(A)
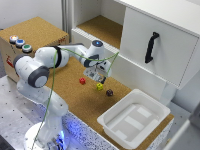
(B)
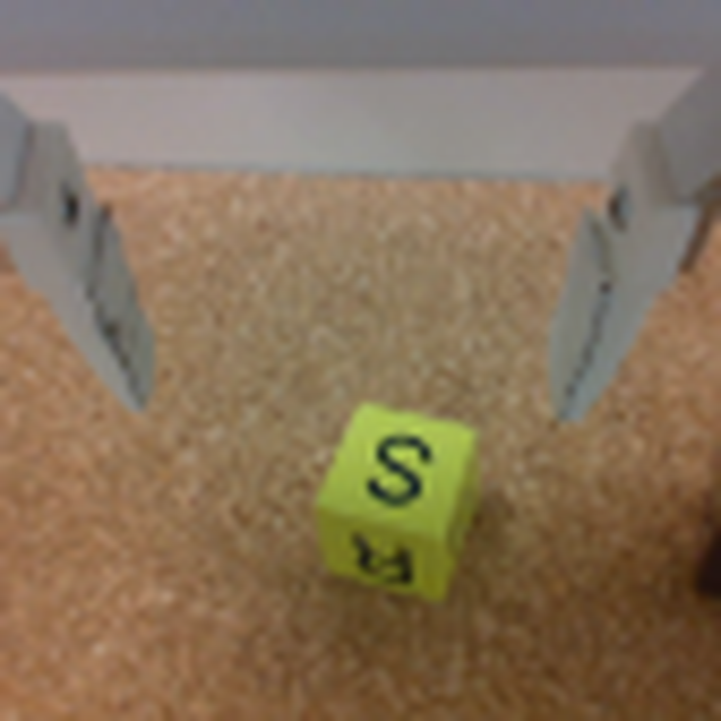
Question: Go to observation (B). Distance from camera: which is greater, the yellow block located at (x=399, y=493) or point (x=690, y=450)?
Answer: Point (x=690, y=450)

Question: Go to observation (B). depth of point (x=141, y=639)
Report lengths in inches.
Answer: Roughly 9.4 inches

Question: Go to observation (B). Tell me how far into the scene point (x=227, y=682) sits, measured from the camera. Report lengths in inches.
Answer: Roughly 9.0 inches

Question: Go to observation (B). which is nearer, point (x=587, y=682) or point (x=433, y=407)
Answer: Point (x=587, y=682)

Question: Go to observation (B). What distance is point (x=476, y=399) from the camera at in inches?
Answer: Roughly 11.3 inches

